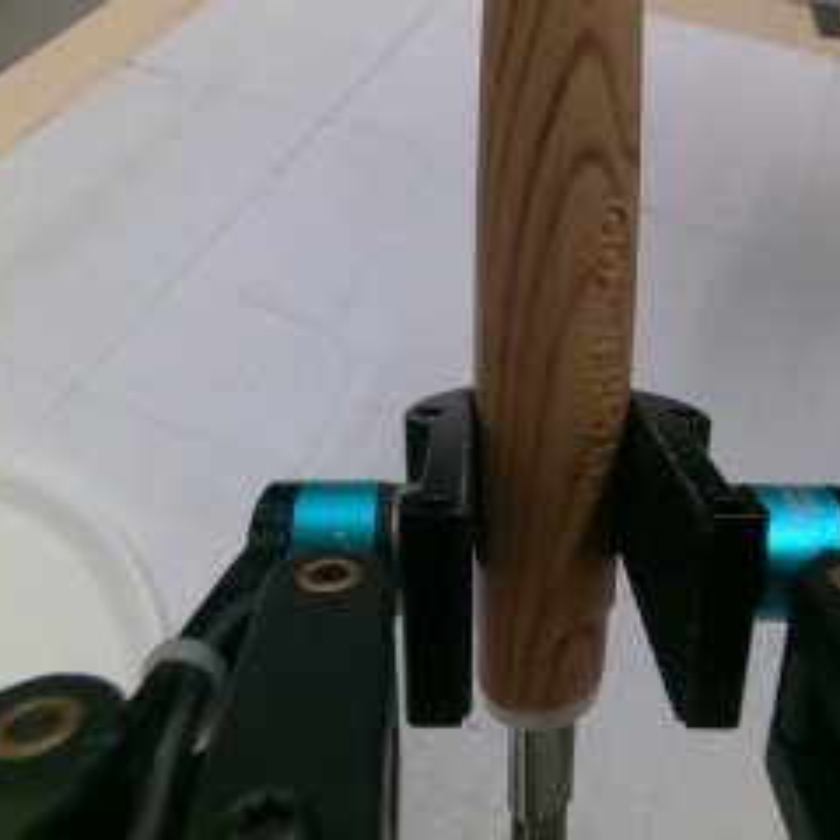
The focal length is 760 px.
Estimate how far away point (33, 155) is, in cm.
38.2
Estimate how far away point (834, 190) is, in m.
0.397
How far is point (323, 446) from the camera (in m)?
0.288
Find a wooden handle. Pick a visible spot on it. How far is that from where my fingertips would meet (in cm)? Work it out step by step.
Where the fingertips would meet: pixel (541, 470), depth ≈ 11.4 cm
Wooden handle: pixel (561, 43), depth ≈ 8.1 cm
Ahead = object depth - fingertip depth = 8.1 - 11.4 = -3.3 cm
Right of the fingertips ≈ 0.0 cm
Down from the fingertips ≈ -4.8 cm
Straight-line distance = √(ahead² + right² + down²) = √((-3.3)² + 0.0² + (-4.8)²) = 5.8 cm
